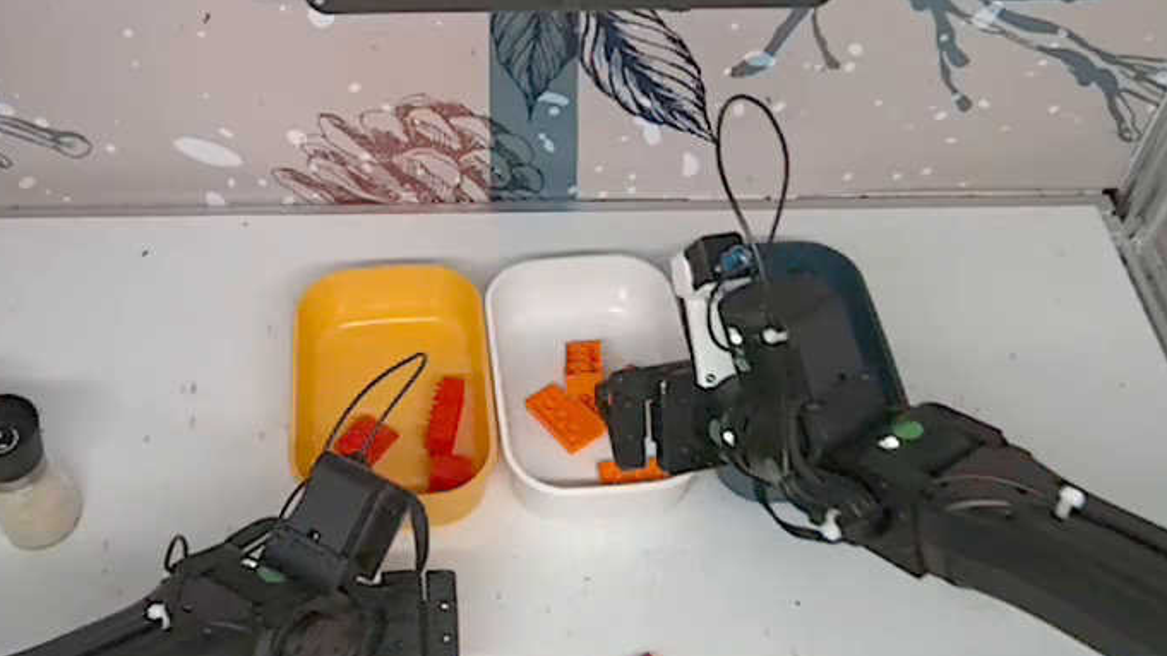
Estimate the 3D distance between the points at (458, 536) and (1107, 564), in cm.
55.0
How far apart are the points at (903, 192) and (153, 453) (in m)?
0.783
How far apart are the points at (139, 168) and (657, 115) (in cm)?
51.3
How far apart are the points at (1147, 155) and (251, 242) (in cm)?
88.3
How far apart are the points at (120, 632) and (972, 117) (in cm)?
96.2
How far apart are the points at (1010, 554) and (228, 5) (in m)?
0.800
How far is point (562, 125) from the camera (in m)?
1.207
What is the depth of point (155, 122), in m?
1.204
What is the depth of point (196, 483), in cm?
103.6
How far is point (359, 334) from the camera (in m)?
1.116
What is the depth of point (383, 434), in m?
1.038
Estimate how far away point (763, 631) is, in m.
0.947
